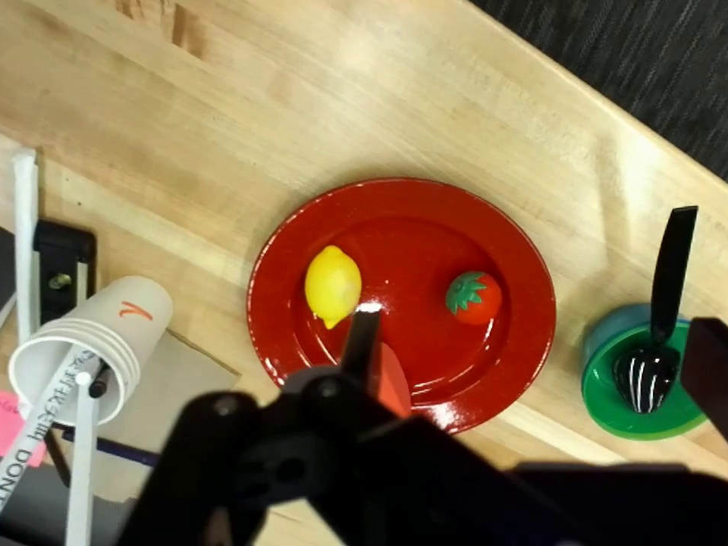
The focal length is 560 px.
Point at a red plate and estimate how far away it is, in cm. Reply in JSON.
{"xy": [417, 243], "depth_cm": 45.3}
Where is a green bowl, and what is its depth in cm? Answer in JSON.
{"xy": [622, 425], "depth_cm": 49.7}
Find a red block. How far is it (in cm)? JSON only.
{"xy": [393, 383], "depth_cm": 47.0}
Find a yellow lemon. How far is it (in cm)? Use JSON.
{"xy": [334, 287], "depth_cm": 43.5}
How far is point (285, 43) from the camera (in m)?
0.388
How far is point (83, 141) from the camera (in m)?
0.417
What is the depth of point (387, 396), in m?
0.464
